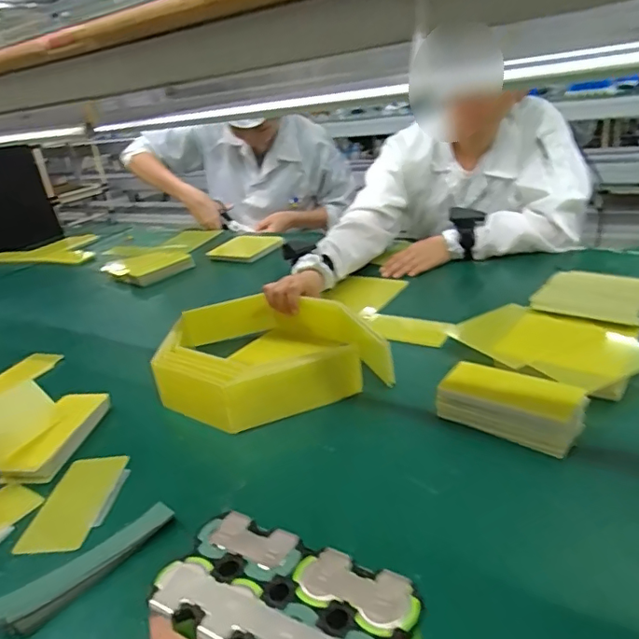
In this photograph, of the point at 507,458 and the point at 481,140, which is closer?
the point at 507,458

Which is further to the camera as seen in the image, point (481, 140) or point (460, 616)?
point (481, 140)

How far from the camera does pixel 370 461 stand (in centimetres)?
59.2

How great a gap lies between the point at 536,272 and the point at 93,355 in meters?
0.83

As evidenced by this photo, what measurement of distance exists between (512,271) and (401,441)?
55.7 centimetres

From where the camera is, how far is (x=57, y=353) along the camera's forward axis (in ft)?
3.12

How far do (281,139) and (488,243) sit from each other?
0.78 meters

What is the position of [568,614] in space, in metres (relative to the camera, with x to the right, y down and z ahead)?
(0.195, 0.231, 0.415)

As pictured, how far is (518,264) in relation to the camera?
1.04 meters

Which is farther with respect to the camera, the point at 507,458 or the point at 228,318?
the point at 228,318

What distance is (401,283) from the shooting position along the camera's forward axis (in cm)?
102.4

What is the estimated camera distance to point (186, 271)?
51.19 inches

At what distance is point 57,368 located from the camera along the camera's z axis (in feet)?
2.98

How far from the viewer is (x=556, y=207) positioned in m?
1.03

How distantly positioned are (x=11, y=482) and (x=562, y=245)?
3.287ft

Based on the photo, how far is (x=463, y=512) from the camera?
52.1cm

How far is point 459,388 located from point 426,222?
671 mm

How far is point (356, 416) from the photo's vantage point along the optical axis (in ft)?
2.18

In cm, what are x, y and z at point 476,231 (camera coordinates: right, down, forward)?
(31.6, -17.7, 106.8)

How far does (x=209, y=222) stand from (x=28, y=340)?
0.71m

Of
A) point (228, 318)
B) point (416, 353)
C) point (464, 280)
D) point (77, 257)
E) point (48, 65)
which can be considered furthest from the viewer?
point (77, 257)

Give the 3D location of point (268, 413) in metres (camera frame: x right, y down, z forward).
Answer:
(-0.065, 0.119, 0.667)

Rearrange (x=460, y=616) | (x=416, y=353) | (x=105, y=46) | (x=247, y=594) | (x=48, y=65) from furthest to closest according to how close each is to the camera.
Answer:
(x=416, y=353) → (x=48, y=65) → (x=105, y=46) → (x=460, y=616) → (x=247, y=594)
